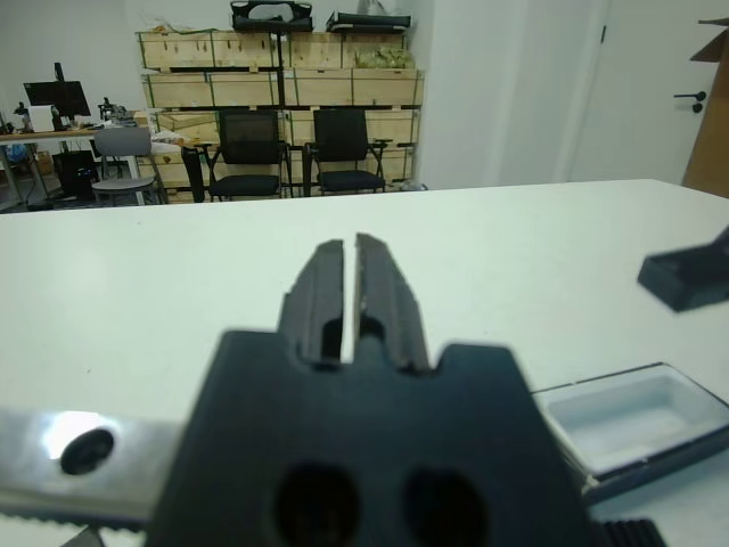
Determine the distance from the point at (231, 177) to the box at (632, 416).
around 8.6 ft
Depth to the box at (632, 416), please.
around 0.6 ft
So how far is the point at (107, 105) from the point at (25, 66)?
around 3.5 ft
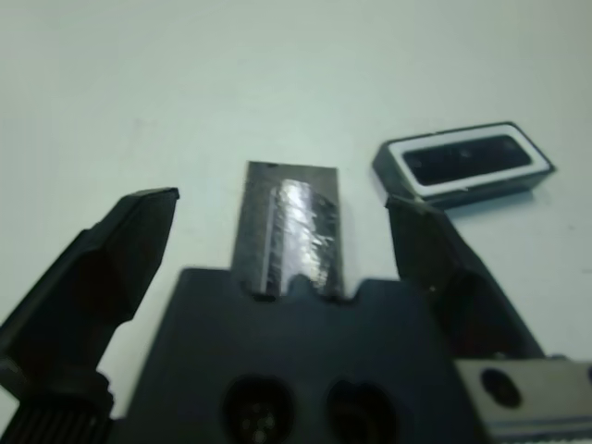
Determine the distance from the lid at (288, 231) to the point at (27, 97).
around 0.8 ft
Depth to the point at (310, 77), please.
around 0.8 ft
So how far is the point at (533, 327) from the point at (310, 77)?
around 0.8 ft
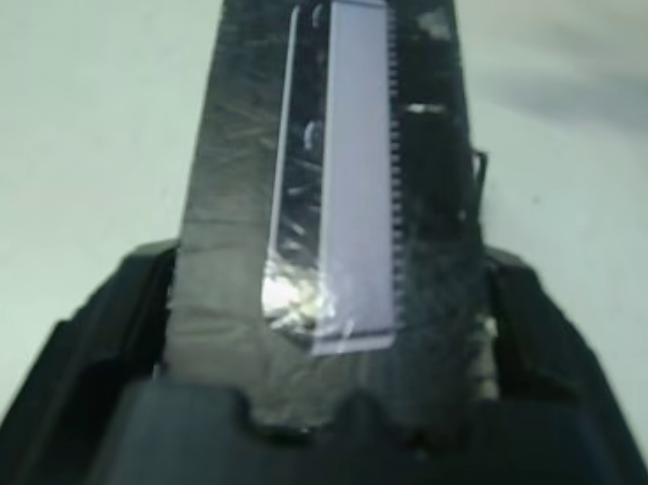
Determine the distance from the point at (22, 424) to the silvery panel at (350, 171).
around 0.2 ft
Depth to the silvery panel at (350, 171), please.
around 0.3 ft
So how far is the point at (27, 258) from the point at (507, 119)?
around 0.8 ft
